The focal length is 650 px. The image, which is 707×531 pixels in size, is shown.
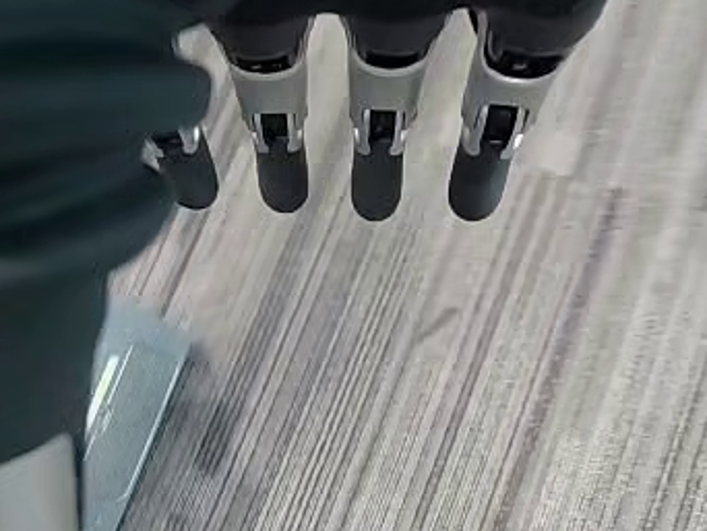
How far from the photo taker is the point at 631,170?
2.143 feet

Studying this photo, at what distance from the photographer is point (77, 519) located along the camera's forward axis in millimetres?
73

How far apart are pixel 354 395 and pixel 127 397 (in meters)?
0.22

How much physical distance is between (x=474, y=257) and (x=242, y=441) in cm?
28.9

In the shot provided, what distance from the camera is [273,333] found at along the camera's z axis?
65.0 cm

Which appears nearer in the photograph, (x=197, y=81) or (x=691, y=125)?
(x=197, y=81)

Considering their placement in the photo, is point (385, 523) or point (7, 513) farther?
point (385, 523)

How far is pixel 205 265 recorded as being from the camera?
2.248ft

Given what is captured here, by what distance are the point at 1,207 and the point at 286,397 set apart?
598 millimetres

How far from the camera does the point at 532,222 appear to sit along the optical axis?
25.55 inches

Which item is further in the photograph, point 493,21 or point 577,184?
point 577,184

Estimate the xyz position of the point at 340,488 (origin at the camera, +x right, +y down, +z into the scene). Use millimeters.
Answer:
(-13, 210, 592)

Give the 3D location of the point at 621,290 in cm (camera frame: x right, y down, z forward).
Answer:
(24.6, 2.5, 61.8)

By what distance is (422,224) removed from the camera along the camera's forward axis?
26.12 inches

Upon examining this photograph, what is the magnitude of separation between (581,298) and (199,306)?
1.238 ft

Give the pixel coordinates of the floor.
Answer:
(687, 348)

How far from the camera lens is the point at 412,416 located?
1.985 ft

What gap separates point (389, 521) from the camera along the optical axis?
22.74 inches
